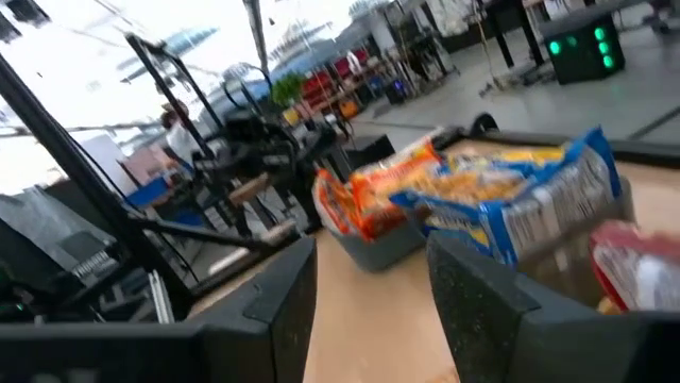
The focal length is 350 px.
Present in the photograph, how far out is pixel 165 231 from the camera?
0.745m

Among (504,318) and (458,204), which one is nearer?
(504,318)

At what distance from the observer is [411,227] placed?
0.460 m

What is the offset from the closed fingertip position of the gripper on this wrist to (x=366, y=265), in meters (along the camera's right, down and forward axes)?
(0.024, 0.082, 0.364)

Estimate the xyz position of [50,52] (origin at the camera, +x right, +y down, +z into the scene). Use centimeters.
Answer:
(-338.9, -162.8, 396.2)

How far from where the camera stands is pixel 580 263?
0.259 m

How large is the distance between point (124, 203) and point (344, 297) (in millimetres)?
566

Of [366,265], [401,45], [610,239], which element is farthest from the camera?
[401,45]

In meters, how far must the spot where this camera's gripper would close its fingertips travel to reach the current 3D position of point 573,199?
0.204

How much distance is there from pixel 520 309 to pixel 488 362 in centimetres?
1.8

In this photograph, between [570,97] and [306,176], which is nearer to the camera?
[306,176]

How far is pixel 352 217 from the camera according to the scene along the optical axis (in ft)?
1.549

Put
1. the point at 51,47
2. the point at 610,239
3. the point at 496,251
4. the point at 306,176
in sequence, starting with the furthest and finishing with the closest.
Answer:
the point at 51,47 → the point at 306,176 → the point at 496,251 → the point at 610,239

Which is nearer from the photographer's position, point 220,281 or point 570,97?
point 220,281

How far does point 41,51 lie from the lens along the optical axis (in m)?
3.923

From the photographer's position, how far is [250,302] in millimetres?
62

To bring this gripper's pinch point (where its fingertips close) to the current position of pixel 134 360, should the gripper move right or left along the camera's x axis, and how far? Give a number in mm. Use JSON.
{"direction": "left", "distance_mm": 32}

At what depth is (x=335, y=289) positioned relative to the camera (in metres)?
0.487

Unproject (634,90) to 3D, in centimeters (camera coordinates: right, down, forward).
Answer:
(232.3, -79.9, 267.8)

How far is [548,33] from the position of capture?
3483 mm

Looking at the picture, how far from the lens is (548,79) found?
4.009 metres

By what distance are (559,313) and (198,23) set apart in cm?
540.1

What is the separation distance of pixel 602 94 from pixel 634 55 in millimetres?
824

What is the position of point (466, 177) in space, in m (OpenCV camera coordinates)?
(0.111, -0.013, 0.302)

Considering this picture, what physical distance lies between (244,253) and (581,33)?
384.4 centimetres

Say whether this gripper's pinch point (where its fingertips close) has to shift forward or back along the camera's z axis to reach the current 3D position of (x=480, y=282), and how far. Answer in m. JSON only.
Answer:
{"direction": "back", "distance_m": 0.037}

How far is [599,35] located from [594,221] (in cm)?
393.7
